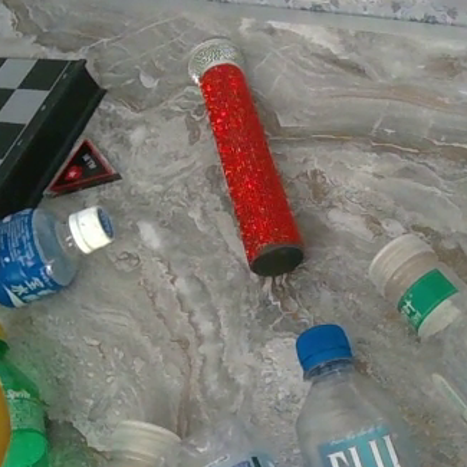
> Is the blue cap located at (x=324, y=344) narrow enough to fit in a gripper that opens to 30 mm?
Yes.
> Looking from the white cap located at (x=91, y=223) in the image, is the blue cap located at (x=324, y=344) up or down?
Down.
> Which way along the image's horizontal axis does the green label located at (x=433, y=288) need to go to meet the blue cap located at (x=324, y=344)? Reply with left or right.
Left.
